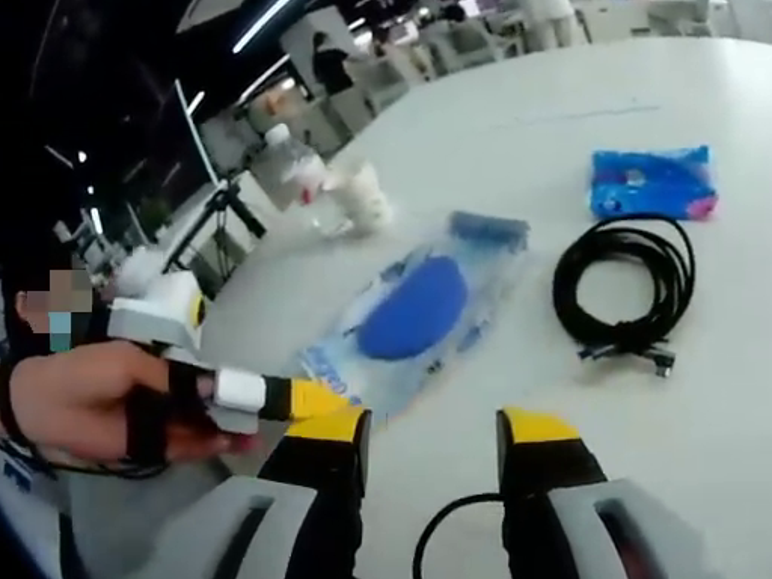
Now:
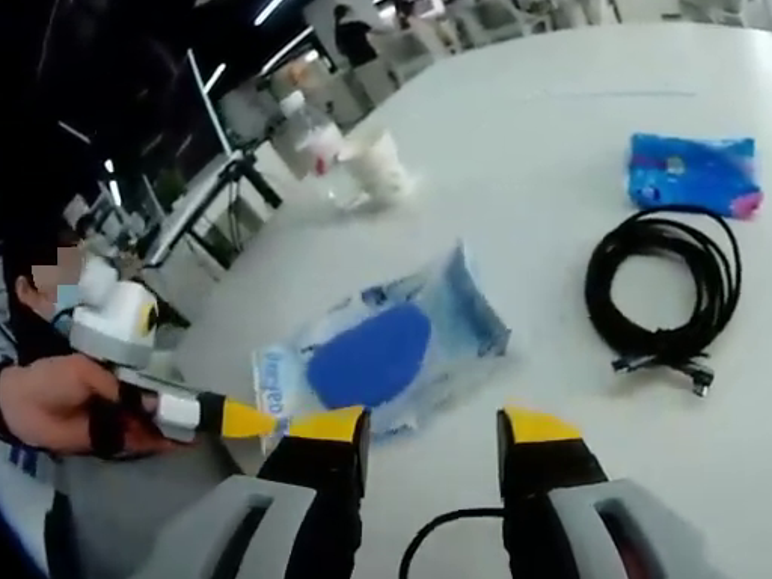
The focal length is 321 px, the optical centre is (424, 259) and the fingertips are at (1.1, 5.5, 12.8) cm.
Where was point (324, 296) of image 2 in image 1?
[313, 320]
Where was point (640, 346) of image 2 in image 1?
[602, 337]
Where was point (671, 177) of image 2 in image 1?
[632, 188]
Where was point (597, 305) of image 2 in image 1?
[564, 305]
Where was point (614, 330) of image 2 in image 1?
[579, 326]
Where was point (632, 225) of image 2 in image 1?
[594, 235]
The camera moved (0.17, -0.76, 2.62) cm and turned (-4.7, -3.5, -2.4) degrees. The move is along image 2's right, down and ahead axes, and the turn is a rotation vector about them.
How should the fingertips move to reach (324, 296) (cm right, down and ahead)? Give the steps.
In image 1: (313, 320)
Lens distortion: too large to triangulate
Depth ~ 31.8 cm
Right of the camera ~ -10.3 cm
Down from the camera ~ 3.8 cm
Offset = (right, down, depth) - fingertips = (-10.3, 3.8, 31.8) - (1.1, 5.5, 12.8) = (-11.4, -1.7, 19.0) cm
Between the fingers? no
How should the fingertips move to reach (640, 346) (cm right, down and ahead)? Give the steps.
In image 1: (602, 337)
Lens distortion: too large to triangulate
Depth ~ 13.7 cm
Right of the camera ~ 11.4 cm
Down from the camera ~ 4.6 cm
Offset = (right, down, depth) - fingertips = (11.4, 4.6, 13.7) - (1.1, 5.5, 12.8) = (10.3, -0.9, 0.9) cm
Between the fingers? no
